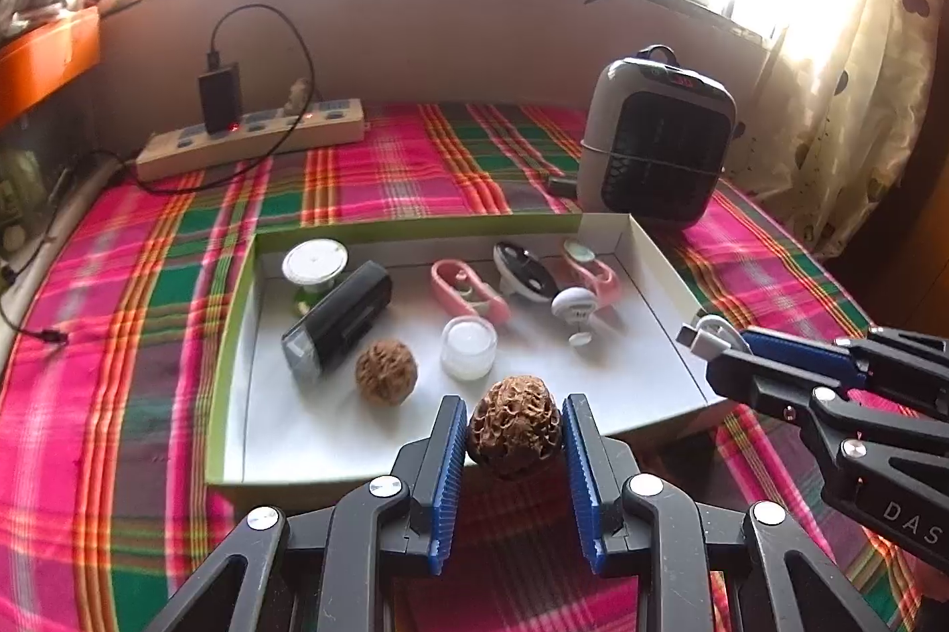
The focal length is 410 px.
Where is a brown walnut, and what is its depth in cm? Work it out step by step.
Position in the image: (512, 428)
Edge pixels: (475, 461), (552, 396)
Span in pixels = √((552 − 475)² + (461 − 396)²) = 101 px
Actual span ≈ 2.7 cm
Distance from the camera = focal length × actual span / span in pixels = 410 × 2.7 / 101 = 11.0 cm
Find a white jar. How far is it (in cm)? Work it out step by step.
Position in the image: (469, 345)
Edge pixels: (465, 382), (471, 316)
Span in pixels = √((471 − 465)² + (382 − 316)²) = 66 px
Actual span ≈ 3.2 cm
Distance from the camera = focal length × actual span / span in pixels = 410 × 3.2 / 66 = 19.9 cm
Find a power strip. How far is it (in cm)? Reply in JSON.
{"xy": [252, 140], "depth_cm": 31.7}
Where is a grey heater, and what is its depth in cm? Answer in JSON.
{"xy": [657, 140], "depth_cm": 27.0}
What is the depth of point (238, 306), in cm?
16.7
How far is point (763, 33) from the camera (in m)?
0.538
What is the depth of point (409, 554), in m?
0.064
